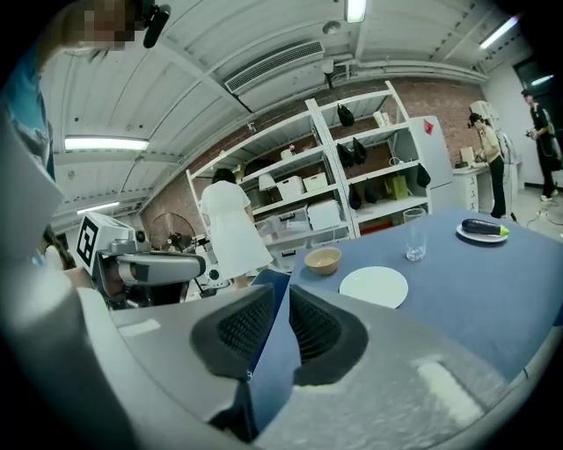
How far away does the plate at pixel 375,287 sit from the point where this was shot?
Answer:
0.24 metres
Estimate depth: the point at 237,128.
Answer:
1.99 metres
